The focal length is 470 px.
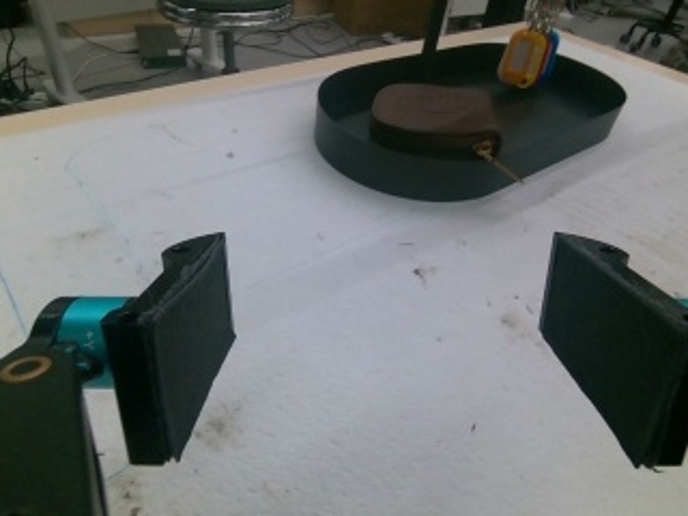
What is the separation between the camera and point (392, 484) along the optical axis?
16.6cm

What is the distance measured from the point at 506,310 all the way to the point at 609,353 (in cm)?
15.3

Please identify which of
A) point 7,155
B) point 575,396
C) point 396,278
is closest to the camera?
point 575,396

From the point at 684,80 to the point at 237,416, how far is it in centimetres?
67.2

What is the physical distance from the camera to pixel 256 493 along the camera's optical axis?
0.526 feet

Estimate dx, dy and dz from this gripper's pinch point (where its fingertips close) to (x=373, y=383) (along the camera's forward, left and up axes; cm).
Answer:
(8.3, -0.2, -4.6)

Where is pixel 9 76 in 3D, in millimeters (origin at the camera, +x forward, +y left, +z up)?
(1650, 1188, 646)

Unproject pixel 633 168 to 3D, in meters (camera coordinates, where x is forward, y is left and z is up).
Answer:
(0.358, -0.224, 0.069)

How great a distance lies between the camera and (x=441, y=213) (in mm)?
290

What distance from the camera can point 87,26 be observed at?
2055mm

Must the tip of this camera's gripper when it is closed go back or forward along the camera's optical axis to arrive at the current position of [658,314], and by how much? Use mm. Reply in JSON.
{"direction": "back", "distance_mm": 40}

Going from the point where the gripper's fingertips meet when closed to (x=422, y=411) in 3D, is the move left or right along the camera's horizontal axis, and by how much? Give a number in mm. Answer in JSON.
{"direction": "right", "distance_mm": 22}

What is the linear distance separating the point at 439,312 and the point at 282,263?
0.276 ft

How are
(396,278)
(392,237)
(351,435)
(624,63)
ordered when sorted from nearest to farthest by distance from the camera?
1. (351,435)
2. (396,278)
3. (392,237)
4. (624,63)

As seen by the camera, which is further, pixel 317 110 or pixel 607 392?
pixel 317 110

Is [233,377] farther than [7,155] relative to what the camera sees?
No

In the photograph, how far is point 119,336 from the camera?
6.9cm

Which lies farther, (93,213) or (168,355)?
(93,213)

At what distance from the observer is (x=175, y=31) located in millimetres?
2120

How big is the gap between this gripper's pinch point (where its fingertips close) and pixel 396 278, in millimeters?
132

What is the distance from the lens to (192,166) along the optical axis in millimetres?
304

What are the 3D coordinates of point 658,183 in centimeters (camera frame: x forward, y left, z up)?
(34.5, -23.6, 5.6)

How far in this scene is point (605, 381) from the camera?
0.282ft

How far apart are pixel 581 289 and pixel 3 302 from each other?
233 millimetres

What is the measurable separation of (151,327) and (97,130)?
0.314 metres

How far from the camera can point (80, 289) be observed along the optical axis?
22.0 centimetres
